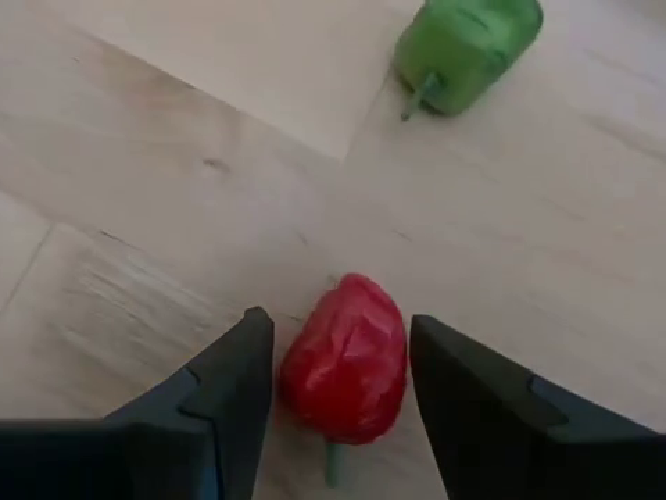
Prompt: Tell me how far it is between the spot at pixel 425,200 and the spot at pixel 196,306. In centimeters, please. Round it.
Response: 7 cm

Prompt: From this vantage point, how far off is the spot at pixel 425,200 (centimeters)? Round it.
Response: 12 cm

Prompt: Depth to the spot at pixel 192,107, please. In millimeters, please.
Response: 116 mm

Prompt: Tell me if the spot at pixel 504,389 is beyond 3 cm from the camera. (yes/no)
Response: yes

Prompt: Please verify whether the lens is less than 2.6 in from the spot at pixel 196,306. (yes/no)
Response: no

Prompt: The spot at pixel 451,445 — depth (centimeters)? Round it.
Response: 8 cm

